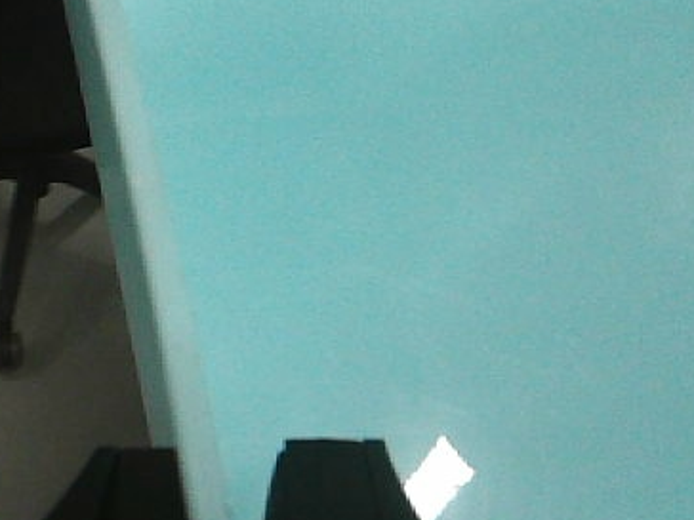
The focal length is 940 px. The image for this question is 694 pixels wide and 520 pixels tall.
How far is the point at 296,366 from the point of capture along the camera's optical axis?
21.1 centimetres

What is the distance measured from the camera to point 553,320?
22.4 cm

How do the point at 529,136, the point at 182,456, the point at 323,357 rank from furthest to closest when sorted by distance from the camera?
the point at 529,136 → the point at 323,357 → the point at 182,456

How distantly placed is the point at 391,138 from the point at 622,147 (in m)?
0.058

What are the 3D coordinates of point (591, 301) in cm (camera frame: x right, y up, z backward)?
(5.6, -1.0, -22.8)

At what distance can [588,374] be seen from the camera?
0.732 ft

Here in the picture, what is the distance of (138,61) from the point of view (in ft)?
0.729

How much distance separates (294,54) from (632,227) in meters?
0.091

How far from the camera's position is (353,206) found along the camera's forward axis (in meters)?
0.219

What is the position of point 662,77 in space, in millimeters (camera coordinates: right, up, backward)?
(79, 46, -251)

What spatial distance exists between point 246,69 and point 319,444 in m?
0.135

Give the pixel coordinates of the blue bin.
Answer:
(494, 199)

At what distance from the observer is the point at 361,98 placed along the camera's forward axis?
0.750 ft

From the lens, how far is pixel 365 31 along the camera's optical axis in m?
0.235

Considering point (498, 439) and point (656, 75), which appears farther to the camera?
point (656, 75)

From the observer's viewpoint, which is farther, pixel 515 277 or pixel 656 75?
pixel 656 75

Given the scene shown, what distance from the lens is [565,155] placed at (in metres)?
0.236

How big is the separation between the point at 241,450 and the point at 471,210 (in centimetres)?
7.7
